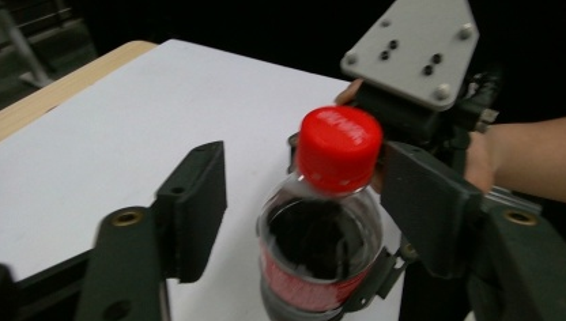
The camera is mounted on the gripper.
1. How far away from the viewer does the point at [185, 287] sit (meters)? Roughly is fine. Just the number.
0.26
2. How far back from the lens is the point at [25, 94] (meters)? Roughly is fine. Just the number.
1.48
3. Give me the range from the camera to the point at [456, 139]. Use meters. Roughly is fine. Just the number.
0.16
